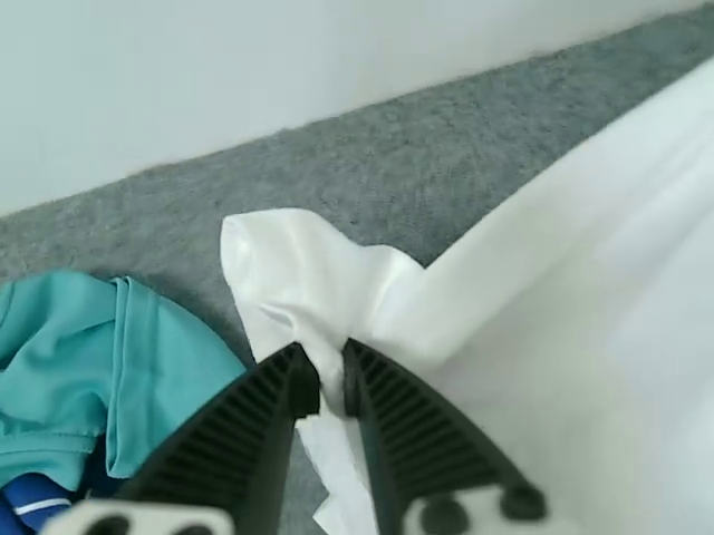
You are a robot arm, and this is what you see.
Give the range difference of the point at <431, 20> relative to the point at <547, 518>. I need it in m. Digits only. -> 0.297
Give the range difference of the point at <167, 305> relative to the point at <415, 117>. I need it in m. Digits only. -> -0.090
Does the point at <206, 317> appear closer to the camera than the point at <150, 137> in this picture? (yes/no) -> Yes.
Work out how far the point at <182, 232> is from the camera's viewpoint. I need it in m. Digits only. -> 0.375
